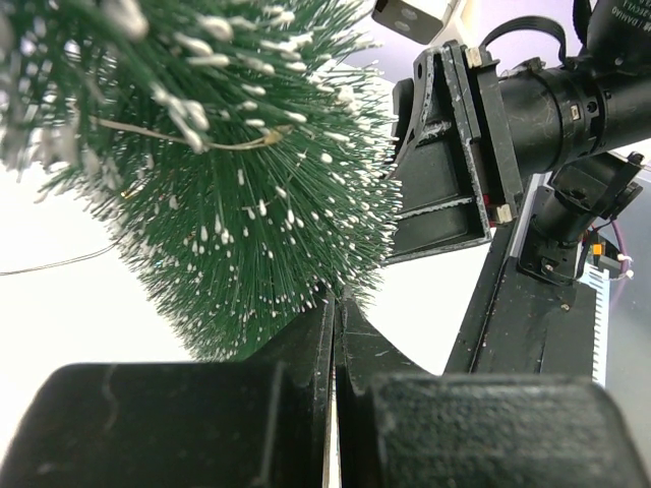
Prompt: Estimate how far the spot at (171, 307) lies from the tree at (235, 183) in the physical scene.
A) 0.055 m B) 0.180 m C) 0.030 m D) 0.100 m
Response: A

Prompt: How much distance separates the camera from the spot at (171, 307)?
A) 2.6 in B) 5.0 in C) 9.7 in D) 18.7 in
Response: B

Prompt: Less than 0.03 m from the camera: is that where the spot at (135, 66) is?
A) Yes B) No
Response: B

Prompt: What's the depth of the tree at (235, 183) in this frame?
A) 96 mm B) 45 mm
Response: A

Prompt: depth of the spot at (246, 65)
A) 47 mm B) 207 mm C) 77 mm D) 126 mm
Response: C

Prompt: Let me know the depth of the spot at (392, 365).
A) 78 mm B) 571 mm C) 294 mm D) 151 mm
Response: A

